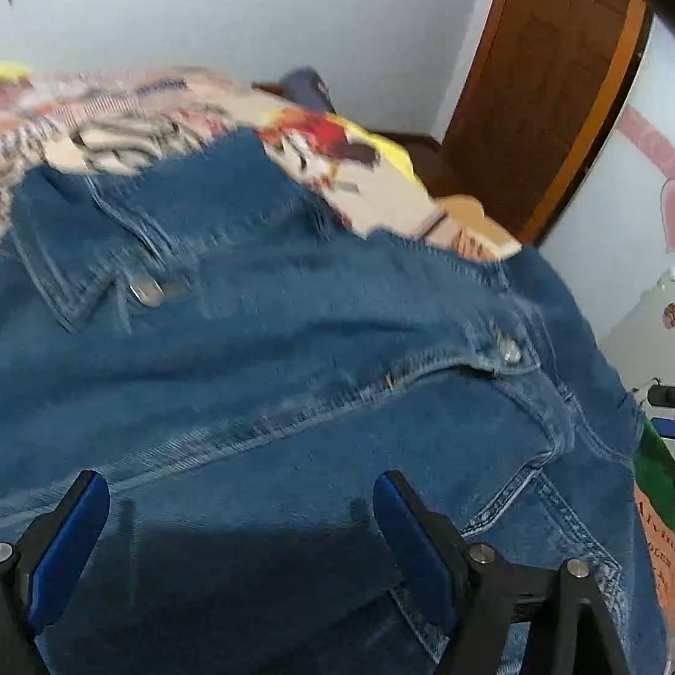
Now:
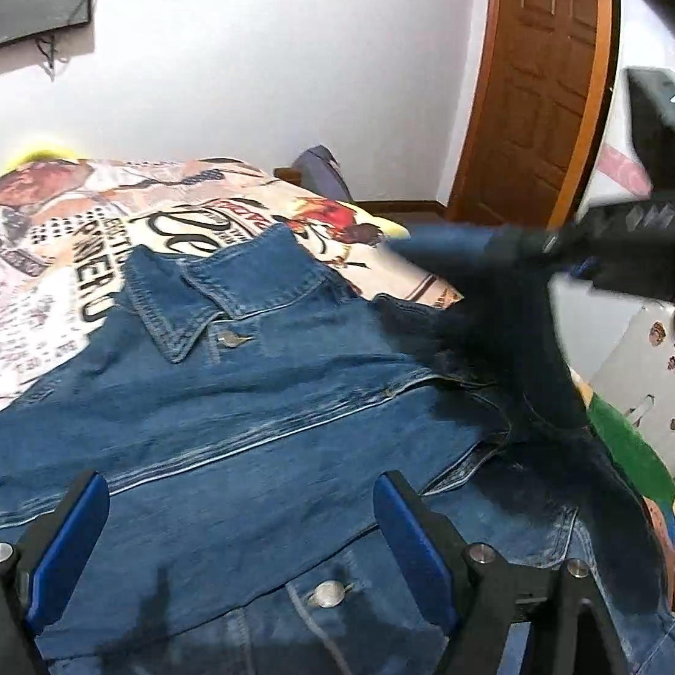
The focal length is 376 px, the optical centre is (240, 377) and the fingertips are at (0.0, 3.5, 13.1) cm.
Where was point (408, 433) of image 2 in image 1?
[417, 446]
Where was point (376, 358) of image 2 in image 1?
[374, 324]
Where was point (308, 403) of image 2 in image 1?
[265, 397]
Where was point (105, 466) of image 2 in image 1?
out of view
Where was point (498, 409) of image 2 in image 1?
[538, 409]
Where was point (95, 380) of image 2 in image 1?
out of view
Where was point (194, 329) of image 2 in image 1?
[97, 279]
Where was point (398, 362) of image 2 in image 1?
[407, 332]
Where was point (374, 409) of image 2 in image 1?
[368, 409]
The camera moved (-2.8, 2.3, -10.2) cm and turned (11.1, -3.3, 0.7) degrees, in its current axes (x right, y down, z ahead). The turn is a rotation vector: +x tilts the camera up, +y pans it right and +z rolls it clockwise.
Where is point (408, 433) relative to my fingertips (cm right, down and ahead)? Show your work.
Match in image 1: (417, 446)
Lens distortion: large, but it has little effect on this depth
With the camera's turn undone = (417, 446) rotated by (-11.1, 3.3, -0.7) degrees = (457, 526)
Shift in y = 526 − 433 = 93 px
Pixels from centre = 526 − 377 = 149 px
Depth = (focal length × move down − pixels from centre × move ahead) ÷ shift = (376 × 2.3 − 149 × (-10.2)) ÷ 93 = (864.8 − (-1519.8)) ÷ 93 = 2384.6 ÷ 93 = 25.6 cm
Right of the camera ≈ 12.4 cm
Down from the camera ≈ 4.2 cm
Offset = (right, down, depth) − fingertips = (12.4, 4.2, 25.6) − (0.0, 3.5, 13.1) = (12.4, 0.7, 12.5) cm
Between the fingers? no
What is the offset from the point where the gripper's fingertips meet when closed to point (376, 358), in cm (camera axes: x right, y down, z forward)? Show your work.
Match in image 1: (374, 324)
Lens distortion: small
With the camera's turn undone = (374, 324) rotated by (-11.1, 3.3, -0.7) degrees = (397, 395)
Shift in y = 395 − 358 = 37 px
Pixels from centre = 395 − 377 = 18 px
Depth = (focal length × move down − pixels from centre × move ahead) ÷ shift = (376 × 2.3 − 18 × (-10.2)) ÷ 37 = (864.8 − (-183.6)) ÷ 37 = 1048.4 ÷ 37 = 28.3 cm
Right of the camera ≈ 10.8 cm
Down from the camera ≈ -1.5 cm
Offset = (right, down, depth) − fingertips = (10.8, -1.5, 28.3) − (0.0, 3.5, 13.1) = (10.8, -5.0, 15.2) cm
Between the fingers? no
